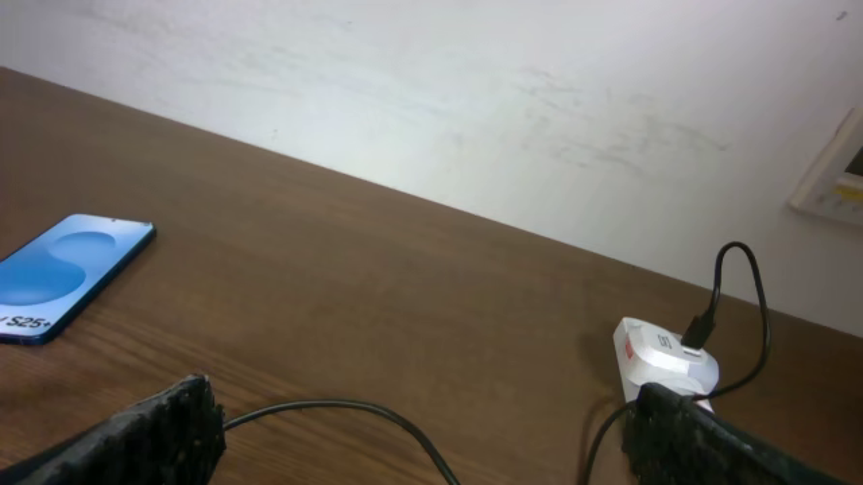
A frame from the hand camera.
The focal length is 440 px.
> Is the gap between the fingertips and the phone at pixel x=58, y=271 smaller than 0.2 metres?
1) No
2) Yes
1)
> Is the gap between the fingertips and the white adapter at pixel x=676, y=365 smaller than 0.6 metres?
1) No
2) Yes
2)
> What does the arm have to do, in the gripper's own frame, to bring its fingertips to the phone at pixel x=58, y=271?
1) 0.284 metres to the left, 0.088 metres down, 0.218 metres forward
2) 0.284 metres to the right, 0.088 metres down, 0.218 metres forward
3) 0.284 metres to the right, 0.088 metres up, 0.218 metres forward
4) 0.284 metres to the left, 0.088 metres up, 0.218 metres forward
1)
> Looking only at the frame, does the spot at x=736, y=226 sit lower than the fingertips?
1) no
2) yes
1)
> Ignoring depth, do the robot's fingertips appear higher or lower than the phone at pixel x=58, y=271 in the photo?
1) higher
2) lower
2)
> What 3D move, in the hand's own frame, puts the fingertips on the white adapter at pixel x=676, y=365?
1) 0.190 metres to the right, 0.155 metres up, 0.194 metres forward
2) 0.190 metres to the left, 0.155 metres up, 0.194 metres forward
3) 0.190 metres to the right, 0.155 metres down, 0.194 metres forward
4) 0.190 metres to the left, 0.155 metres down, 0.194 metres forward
3)
